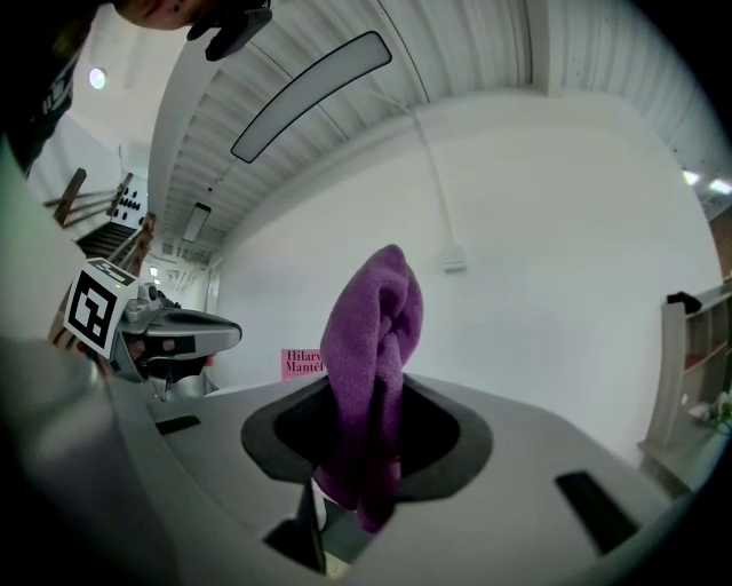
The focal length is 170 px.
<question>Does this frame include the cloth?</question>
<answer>Yes.</answer>
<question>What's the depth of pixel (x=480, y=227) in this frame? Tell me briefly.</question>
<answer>Roughly 606 millimeters.</answer>
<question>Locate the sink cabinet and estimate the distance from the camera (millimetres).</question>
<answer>I can't find the sink cabinet in this picture.</answer>
